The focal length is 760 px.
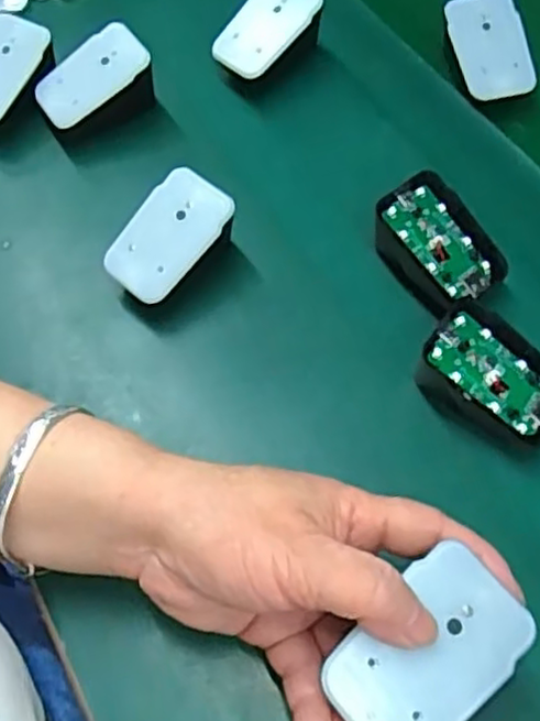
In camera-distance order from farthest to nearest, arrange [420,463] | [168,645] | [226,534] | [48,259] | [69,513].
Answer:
[48,259]
[420,463]
[168,645]
[69,513]
[226,534]

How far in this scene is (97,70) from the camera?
1.419 feet

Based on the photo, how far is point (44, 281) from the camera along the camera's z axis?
16.60 inches

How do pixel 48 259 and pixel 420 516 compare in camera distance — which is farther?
pixel 48 259

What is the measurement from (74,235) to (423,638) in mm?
287

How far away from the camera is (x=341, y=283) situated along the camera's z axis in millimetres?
420

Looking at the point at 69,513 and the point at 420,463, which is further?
the point at 420,463

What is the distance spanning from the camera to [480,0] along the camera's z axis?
17.69 inches

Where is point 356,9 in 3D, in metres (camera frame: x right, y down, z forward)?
(0.058, -0.236, 0.489)

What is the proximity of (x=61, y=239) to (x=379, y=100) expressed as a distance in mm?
214

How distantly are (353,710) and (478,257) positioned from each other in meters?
0.23

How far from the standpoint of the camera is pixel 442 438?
0.38 metres

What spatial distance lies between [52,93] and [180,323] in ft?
0.54

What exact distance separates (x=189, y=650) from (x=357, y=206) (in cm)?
25.2

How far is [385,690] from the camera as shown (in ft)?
0.87

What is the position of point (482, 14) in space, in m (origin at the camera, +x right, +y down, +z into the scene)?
(0.129, -0.212, 0.449)

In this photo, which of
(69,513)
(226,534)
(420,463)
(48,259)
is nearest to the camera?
(226,534)

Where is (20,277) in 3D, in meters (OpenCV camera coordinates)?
(-0.141, -0.049, 0.423)

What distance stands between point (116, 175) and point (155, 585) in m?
0.26

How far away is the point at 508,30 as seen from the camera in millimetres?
446

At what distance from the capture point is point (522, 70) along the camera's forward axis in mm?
446

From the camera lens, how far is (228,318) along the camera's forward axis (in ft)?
1.35
